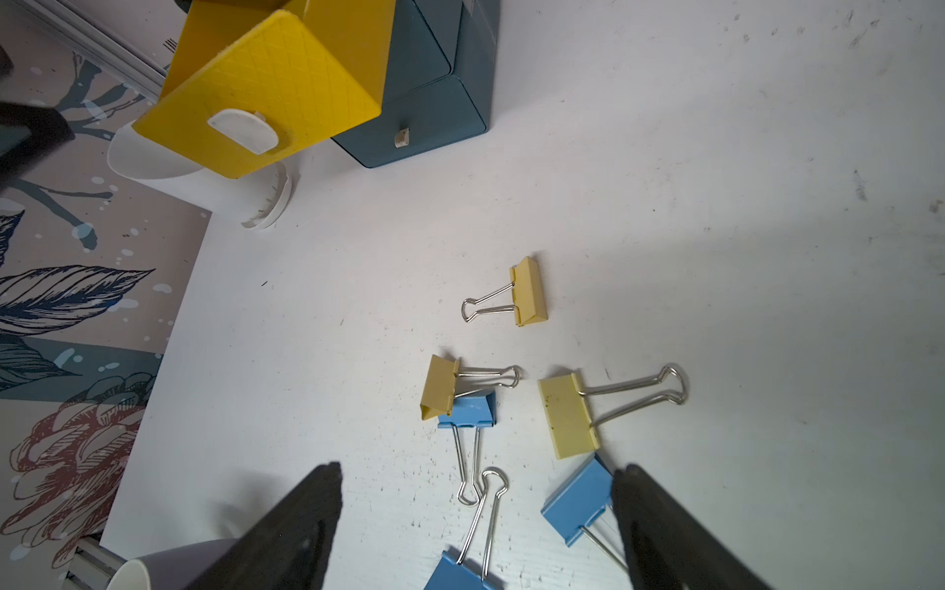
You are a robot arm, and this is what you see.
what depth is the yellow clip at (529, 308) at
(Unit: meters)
About 0.277 meters.
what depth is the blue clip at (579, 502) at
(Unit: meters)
About 0.218 meters.
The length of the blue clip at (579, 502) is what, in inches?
About 2.0 inches.
